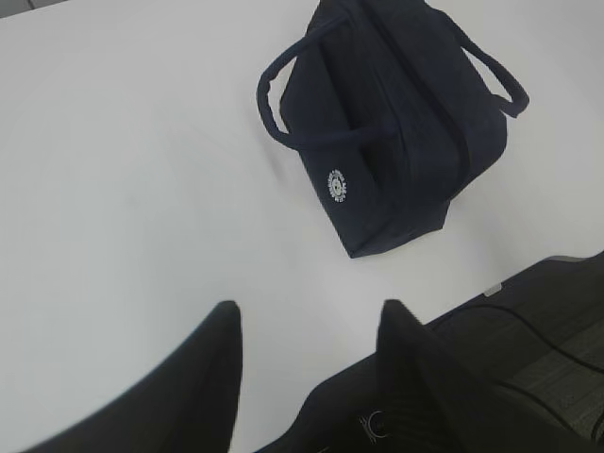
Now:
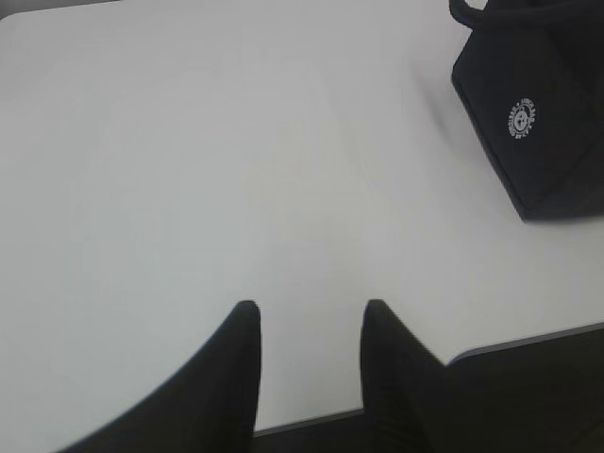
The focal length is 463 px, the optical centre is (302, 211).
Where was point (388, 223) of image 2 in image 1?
[247, 280]
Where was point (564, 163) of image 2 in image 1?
[371, 227]
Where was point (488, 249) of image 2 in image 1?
[328, 284]
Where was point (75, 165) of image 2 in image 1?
out of view
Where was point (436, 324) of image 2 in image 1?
[298, 363]
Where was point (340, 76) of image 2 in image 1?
[174, 124]
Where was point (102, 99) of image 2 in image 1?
out of view
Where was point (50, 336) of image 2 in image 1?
out of view
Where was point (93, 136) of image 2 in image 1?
out of view
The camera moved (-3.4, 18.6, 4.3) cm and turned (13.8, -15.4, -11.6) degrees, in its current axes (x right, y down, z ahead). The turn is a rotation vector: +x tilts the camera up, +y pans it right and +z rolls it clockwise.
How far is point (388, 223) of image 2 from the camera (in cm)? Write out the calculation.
Same point in image 1: (247, 280)
Lens distortion: small
Corrected for the turn = (247, 280) rotated by (-13.8, 15.4, 11.6) degrees = (347, 400)
Shift in y = 400 - 223 = 177 px
Pixels from centre = 400 - 211 = 189 px
Depth = (focal length × move down - pixels from centre × move ahead) / shift = (463 × 18.6 - 189 × 4.3) / 177 = (8611.8 - 812.7) / 177 = 7799.1 / 177 = 44.1 cm
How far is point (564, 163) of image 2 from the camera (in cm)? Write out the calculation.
Same point in image 1: (371, 227)
Lens distortion: small
Corrected for the turn = (371, 227) rotated by (-13.8, 15.4, 11.6) degrees = (495, 377)
Shift in y = 377 - 163 = 214 px
Pixels from centre = 377 - 211 = 166 px
Depth = (focal length × move down - pixels from centre × move ahead) / shift = (463 × 18.6 - 166 × 4.3) / 214 = (8611.8 - 713.8) / 214 = 7898 / 214 = 36.9 cm
